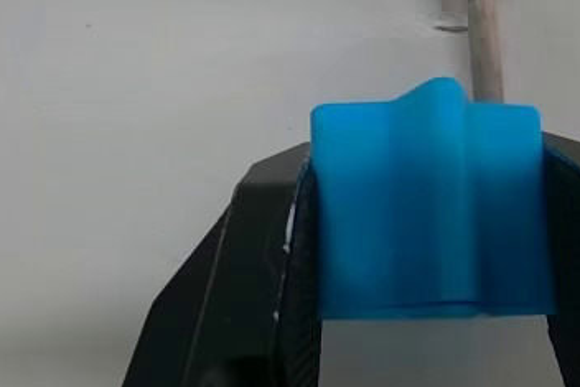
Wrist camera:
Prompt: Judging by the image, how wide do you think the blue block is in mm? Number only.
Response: 29

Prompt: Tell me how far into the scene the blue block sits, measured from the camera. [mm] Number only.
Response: 80

